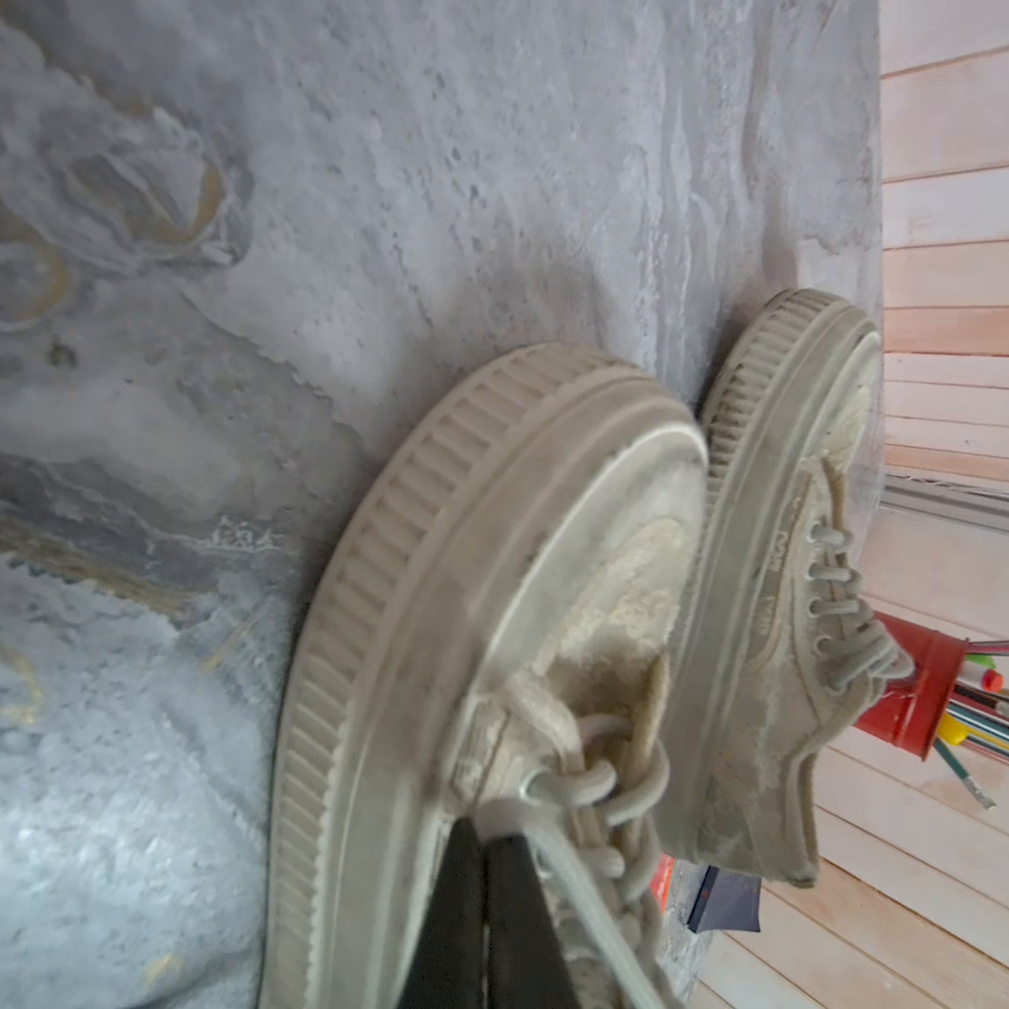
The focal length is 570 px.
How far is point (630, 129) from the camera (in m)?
0.162
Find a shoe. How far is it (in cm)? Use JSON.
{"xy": [480, 663], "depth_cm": 10.1}
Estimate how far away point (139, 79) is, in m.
0.080
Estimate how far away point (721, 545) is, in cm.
23.2
